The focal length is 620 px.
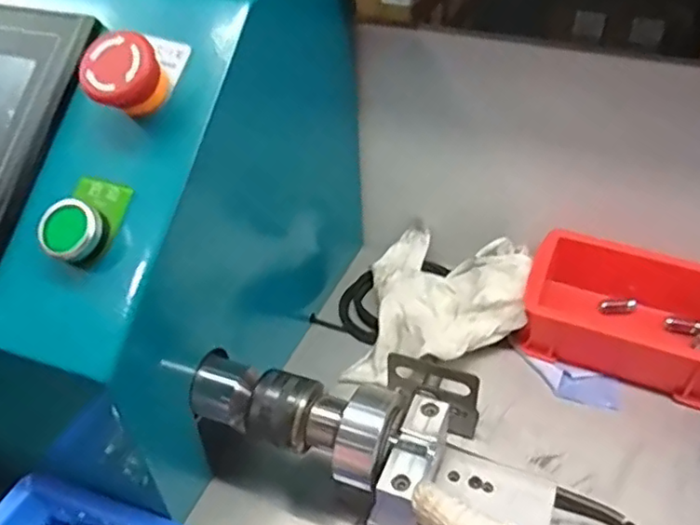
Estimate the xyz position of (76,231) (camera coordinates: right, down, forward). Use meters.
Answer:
(-0.125, -0.014, 0.294)

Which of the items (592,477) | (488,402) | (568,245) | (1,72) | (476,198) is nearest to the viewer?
(1,72)

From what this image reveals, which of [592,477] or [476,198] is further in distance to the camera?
[476,198]

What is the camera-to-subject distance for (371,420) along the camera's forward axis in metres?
0.32

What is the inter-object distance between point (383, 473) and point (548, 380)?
0.592 ft

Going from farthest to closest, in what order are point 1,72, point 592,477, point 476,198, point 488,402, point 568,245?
point 476,198
point 568,245
point 488,402
point 592,477
point 1,72

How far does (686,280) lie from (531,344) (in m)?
0.13

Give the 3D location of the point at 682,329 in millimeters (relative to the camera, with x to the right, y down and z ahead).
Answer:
(256, 52, 460)

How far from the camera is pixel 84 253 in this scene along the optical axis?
0.973 feet

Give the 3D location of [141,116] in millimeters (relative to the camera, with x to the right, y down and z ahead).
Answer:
(-104, -73, 319)

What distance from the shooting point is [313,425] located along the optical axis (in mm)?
337

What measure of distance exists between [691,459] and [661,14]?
1710 millimetres

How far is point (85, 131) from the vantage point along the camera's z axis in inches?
12.88

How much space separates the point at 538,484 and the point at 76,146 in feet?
1.02

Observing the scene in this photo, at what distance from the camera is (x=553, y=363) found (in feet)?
1.47

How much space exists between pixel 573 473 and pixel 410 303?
0.17m

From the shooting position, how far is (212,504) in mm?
388

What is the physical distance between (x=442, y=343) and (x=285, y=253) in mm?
169

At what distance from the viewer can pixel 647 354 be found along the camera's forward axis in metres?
0.42

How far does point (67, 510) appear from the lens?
390mm

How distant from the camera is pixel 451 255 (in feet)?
1.82

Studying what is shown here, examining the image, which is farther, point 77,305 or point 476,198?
point 476,198

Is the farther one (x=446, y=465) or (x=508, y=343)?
(x=508, y=343)
